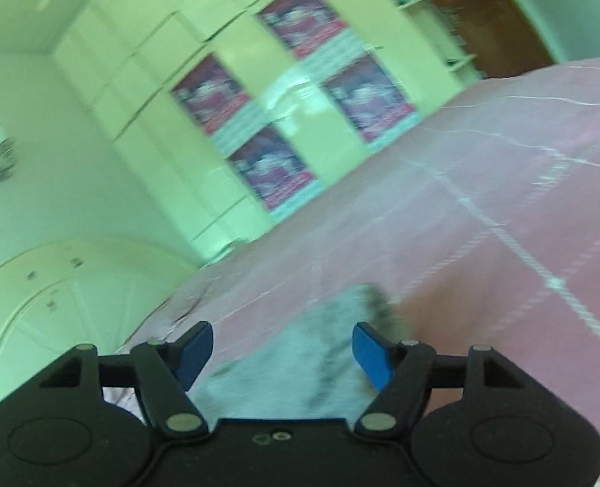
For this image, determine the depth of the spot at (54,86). Around 1.67 m.
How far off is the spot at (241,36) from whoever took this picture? Around 1.66 m.
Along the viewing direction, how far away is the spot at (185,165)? Around 1.98 m.
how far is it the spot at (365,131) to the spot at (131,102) Around 1.51 m.
